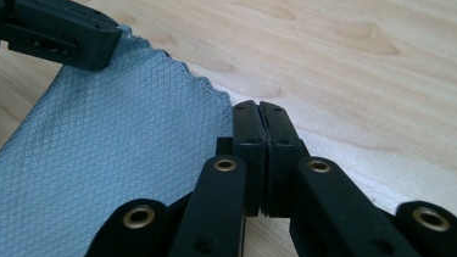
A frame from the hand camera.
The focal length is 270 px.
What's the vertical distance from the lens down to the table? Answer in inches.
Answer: Roughly 5.1 in.
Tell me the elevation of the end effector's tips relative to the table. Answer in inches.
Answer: Roughly 1.1 in.
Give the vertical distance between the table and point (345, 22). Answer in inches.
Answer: Roughly 0.0 in.
